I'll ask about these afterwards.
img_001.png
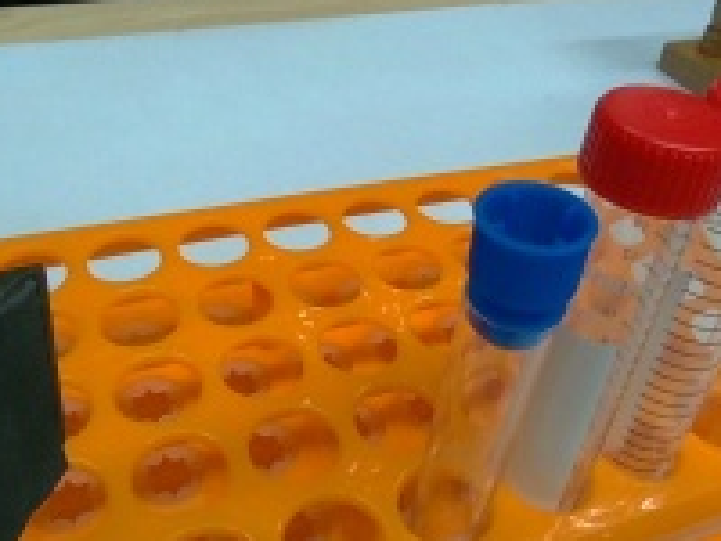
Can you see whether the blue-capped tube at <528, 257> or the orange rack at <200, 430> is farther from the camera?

the orange rack

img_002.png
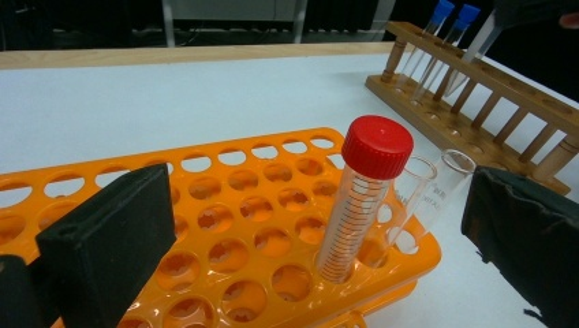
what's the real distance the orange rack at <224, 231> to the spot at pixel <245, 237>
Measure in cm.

1.1 centimeters

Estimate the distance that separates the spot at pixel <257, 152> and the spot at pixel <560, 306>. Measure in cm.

17.7 centimeters

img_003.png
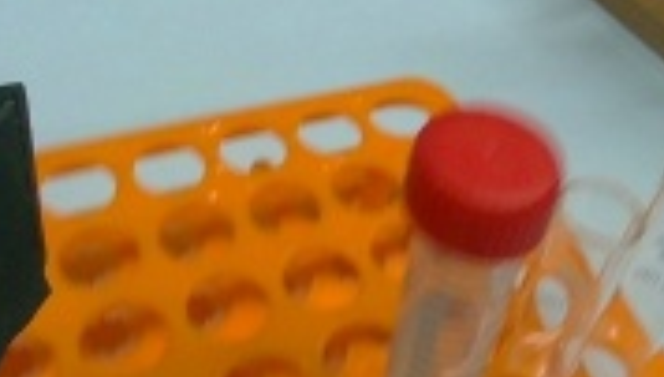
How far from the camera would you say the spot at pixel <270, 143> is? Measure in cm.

25.0 centimeters

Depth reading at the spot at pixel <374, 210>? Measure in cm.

21.3 centimeters

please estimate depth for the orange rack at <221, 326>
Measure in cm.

18.0 centimeters

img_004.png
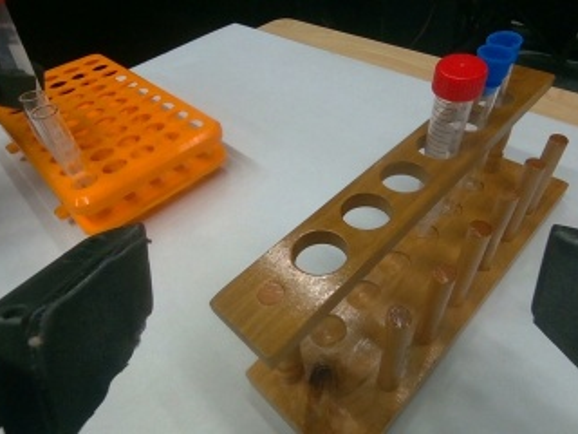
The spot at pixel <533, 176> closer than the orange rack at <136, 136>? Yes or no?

yes

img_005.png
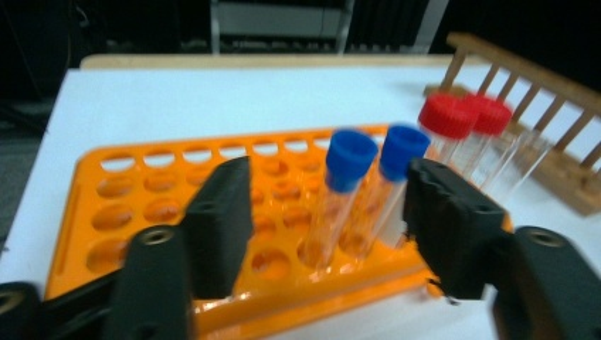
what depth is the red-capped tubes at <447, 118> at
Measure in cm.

11.4 centimeters

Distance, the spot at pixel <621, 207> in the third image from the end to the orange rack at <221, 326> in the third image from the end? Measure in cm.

8.8 centimeters

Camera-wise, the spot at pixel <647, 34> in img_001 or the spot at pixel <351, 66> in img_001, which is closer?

the spot at pixel <351, 66> in img_001

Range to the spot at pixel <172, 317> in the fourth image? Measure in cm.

24.6 centimeters

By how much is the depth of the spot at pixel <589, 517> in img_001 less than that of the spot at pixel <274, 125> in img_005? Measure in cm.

17.8 centimeters

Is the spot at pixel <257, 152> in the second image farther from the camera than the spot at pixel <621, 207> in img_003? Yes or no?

yes

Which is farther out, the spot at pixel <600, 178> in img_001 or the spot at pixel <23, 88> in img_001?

the spot at pixel <23, 88> in img_001

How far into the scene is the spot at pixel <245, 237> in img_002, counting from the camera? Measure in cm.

14.6 centimeters

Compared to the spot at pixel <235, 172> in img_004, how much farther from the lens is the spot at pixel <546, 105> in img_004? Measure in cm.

5.3 centimeters

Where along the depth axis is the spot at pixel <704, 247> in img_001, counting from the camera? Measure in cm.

12.5 centimeters

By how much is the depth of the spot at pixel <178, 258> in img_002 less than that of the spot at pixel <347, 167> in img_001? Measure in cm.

19.0 centimeters

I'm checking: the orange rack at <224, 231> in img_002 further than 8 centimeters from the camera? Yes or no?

yes

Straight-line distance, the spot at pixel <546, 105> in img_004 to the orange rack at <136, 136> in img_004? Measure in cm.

39.6 centimeters

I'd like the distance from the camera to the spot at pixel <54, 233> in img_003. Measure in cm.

18.9 centimeters

